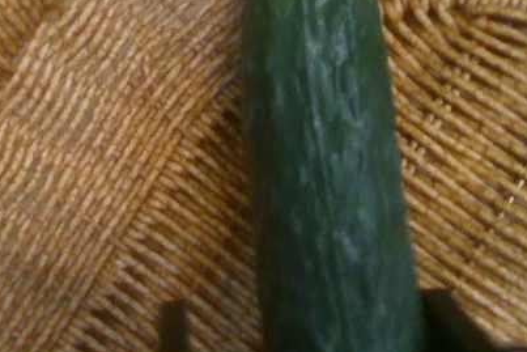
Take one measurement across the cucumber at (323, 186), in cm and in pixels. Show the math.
True size ~ 3.7 cm
Edge pixels: (253, 197), (400, 176)
Apparent size = sqrt((400 - 253)**2 + (197 - 176)**2) = 148 px
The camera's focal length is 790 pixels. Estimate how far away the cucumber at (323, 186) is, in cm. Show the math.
Depth = focal length * true size / apparent size = 790 * 3.7 / 148 = 19.8 cm
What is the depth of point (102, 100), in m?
0.223
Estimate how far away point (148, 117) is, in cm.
23.0
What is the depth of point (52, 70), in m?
0.213
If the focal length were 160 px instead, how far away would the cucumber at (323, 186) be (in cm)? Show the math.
Depth = focal length * true size / apparent size = 160 * 3.7 / 148 = 4.0 cm
